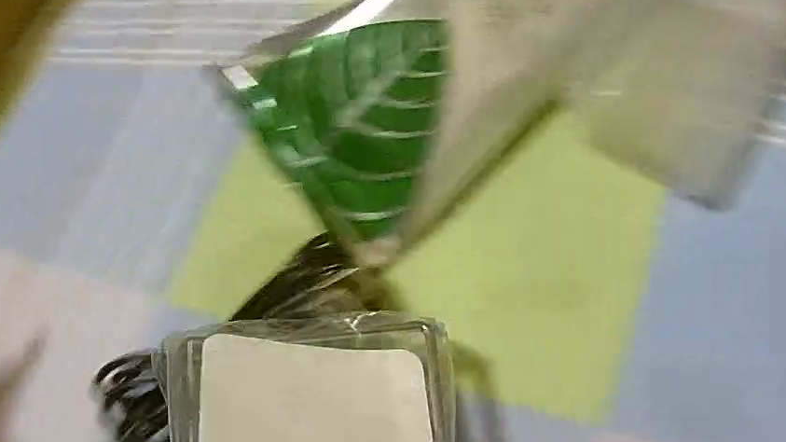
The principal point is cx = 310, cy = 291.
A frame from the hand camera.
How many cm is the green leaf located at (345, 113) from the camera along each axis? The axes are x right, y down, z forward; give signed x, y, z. (0.8, -5.3, 19.6)
